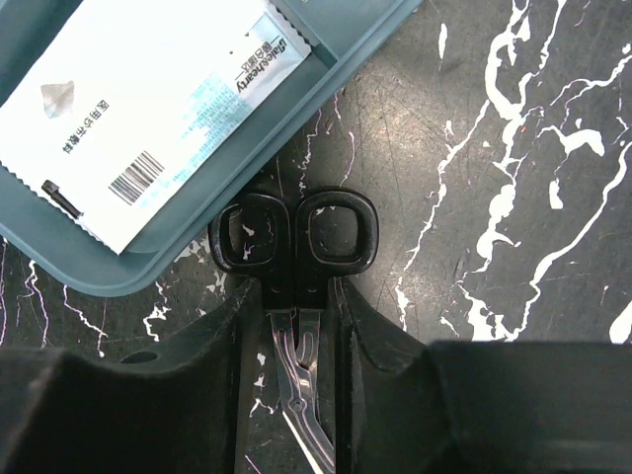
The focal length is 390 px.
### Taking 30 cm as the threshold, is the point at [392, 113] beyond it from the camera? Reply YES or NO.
NO.

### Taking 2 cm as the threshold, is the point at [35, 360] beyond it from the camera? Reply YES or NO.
YES.

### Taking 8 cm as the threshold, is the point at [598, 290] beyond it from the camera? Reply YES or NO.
YES.

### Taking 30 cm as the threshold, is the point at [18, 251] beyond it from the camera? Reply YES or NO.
NO.

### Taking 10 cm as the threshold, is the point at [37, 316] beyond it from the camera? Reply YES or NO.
YES.

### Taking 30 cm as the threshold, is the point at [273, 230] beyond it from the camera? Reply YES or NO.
NO.

